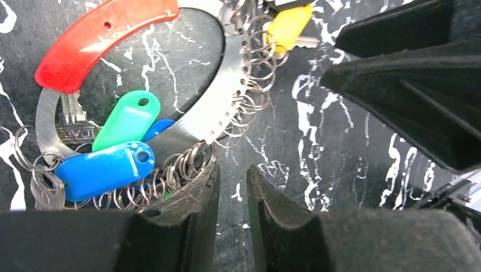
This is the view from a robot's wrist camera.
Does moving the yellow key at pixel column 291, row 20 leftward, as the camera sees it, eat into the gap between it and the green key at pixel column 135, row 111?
yes

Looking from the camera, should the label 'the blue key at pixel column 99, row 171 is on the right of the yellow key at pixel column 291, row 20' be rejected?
yes

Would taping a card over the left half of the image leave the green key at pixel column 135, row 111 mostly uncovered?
no

